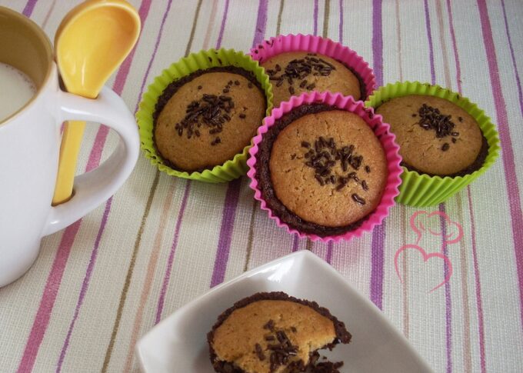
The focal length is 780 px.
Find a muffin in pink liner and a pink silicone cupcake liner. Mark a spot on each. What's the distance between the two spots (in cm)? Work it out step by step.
Muffin in pink liner: at (325, 167), depth ≈ 35.0 cm
Pink silicone cupcake liner: at (378, 131), depth ≈ 36.8 cm
Difference in the image plane ≈ 3.1 cm
Depth difference = 36.8 − 35.0 = 1.8 cm
Distance = √(difference in the image plane² + depth difference²) = √(3.1² + 1.8²) = 3.6 cm
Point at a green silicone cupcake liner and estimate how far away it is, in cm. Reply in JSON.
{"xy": [185, 70], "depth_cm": 40.8}
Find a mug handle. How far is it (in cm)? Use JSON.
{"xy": [105, 171], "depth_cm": 31.8}
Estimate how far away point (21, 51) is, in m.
0.290
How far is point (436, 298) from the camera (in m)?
0.349
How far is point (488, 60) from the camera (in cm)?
43.2
